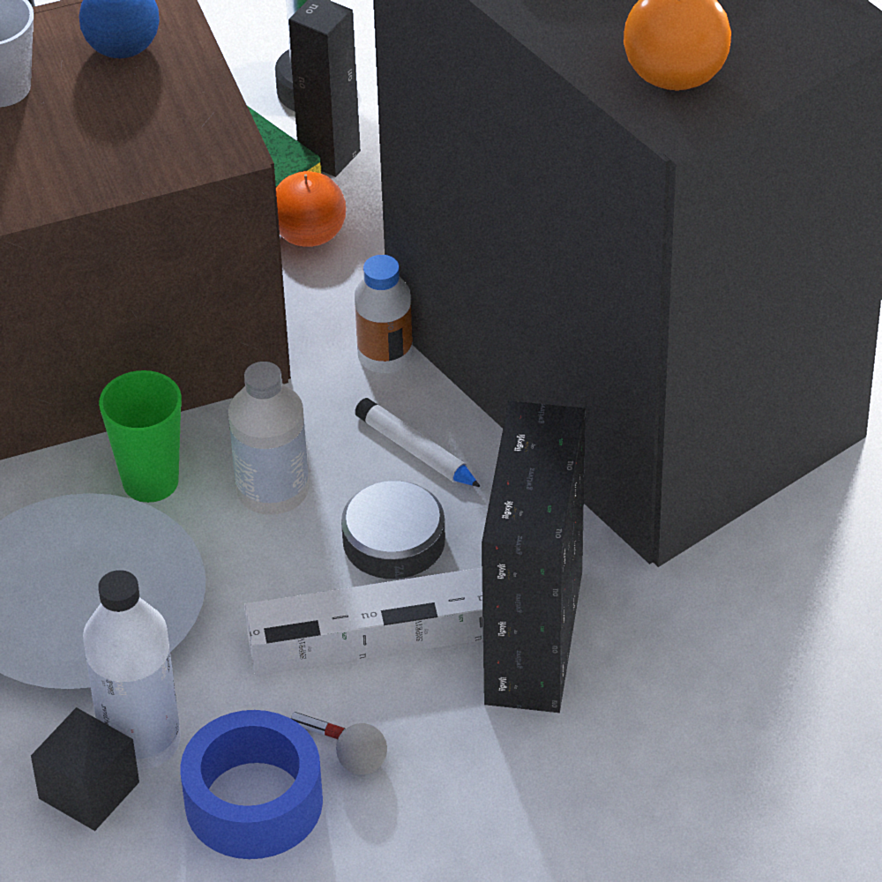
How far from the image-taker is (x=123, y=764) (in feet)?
8.379

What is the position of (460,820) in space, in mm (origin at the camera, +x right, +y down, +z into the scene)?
(15, 293, 2561)

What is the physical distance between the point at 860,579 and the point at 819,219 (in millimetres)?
327

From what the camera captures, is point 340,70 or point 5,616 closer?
point 5,616

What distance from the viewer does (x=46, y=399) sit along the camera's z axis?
279.0 cm

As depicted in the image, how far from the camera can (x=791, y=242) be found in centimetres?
255.8

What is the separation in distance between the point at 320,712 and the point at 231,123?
0.490 metres

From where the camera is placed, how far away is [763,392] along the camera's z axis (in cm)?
266.7

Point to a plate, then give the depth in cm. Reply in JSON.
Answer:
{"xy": [68, 573], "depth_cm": 273.1}

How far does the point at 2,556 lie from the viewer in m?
2.732

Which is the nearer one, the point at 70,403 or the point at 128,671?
the point at 128,671

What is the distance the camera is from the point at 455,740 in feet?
8.574

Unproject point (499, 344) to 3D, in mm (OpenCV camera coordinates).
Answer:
(49, -80, 2762)

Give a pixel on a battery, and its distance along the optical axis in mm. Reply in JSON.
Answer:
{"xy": [317, 725], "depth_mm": 2614}

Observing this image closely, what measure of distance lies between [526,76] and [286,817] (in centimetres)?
59.0

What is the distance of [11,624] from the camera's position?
8.848 ft

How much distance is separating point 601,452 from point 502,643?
214 mm

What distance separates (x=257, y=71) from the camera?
10.336 feet
